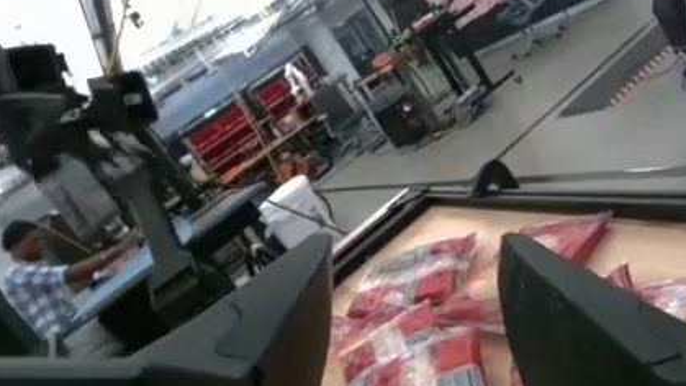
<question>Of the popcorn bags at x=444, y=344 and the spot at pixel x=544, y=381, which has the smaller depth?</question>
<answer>The spot at pixel x=544, y=381.</answer>
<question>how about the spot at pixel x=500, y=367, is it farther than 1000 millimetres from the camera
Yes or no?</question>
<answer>No.</answer>
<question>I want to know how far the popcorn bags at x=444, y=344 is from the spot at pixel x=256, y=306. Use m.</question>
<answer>0.385 metres.</answer>
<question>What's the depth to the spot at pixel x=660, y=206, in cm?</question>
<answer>43.2 centimetres.</answer>
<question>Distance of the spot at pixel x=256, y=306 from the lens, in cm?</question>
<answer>7.3 centimetres.</answer>
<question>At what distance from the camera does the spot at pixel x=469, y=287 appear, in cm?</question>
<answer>50.5 centimetres.</answer>
